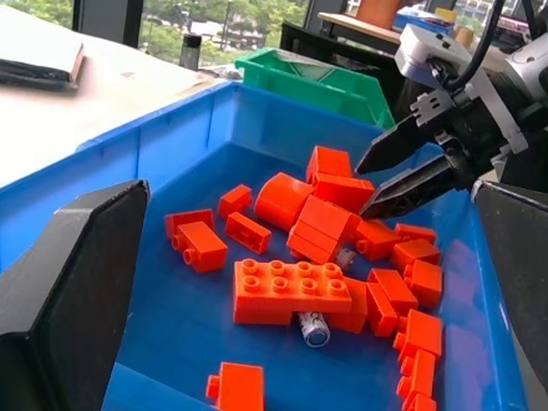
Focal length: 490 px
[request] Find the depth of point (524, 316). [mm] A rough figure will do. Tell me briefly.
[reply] 86 mm or so.
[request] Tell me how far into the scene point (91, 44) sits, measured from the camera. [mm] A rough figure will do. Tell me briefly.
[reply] Roughly 705 mm from the viewpoint.
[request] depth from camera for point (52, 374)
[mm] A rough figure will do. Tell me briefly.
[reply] About 64 mm.
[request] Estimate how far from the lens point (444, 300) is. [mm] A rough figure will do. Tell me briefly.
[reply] It's about 292 mm away.
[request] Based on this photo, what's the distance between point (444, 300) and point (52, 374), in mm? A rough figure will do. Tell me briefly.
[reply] I'd say 263 mm.
